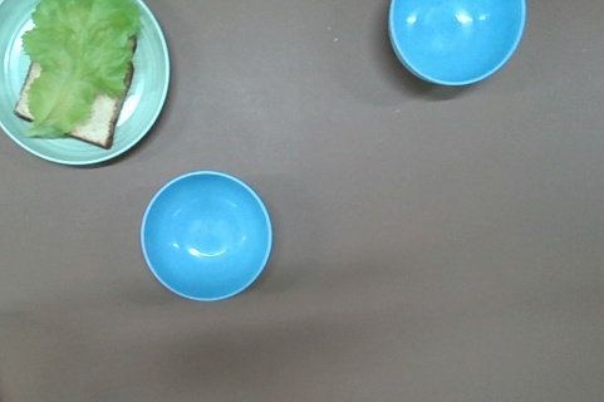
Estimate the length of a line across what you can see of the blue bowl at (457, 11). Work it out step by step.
True size: about 13.1 cm
Edge pixels: (389, 13), (525, 13)
Size in pixels = 525 - 389 = 136 px
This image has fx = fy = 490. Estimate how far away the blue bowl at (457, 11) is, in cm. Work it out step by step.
Depth = focal length * true size / size in pixels = 490 * 13.1 / 136 = 47.2 cm
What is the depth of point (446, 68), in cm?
51.7
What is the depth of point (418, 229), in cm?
55.4
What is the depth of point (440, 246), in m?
0.557
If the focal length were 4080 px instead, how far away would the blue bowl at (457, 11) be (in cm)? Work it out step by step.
Depth = focal length * true size / size in pixels = 4080 * 13.1 / 136 = 393.0 cm
